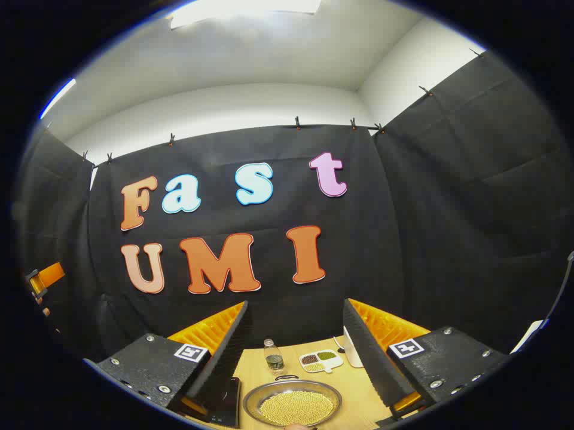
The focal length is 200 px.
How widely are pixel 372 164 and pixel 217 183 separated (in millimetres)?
842

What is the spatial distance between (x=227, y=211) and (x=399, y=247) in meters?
0.91

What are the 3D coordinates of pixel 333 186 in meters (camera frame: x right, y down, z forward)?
(0.226, -0.162, 0.908)

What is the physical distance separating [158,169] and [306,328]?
1182 mm

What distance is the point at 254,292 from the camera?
772mm

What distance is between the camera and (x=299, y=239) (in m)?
0.83

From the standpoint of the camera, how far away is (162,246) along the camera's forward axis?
741 millimetres

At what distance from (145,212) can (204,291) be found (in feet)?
1.70

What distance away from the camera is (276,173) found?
0.88 metres

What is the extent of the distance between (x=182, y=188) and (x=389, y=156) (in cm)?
115.3

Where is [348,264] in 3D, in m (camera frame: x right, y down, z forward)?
(0.293, 0.265, 0.849)

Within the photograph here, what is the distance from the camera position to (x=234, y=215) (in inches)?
31.90

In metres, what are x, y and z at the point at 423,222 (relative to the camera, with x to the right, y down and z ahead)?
(0.685, 0.038, 0.789)

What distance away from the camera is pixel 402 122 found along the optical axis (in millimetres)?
882

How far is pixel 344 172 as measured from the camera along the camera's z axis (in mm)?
950

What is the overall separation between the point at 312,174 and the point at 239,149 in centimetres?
39.1

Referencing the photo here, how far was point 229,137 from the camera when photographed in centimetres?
90.4

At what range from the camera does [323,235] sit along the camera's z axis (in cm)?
85.7
